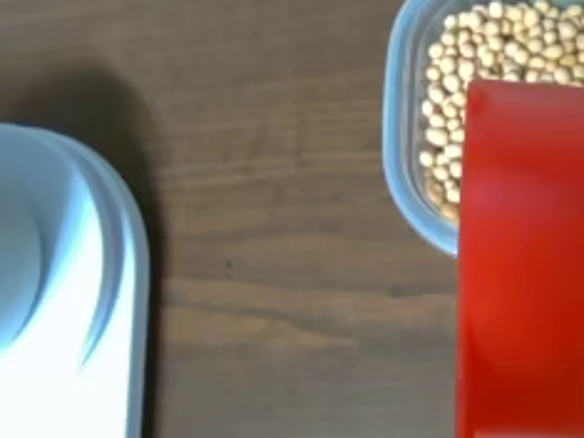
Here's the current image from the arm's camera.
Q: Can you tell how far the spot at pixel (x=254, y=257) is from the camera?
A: 0.385 metres
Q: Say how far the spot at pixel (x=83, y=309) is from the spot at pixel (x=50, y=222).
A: 0.043 metres
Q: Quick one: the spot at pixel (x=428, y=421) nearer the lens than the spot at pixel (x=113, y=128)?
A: Yes
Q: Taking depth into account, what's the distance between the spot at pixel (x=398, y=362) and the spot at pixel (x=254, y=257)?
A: 0.086 metres
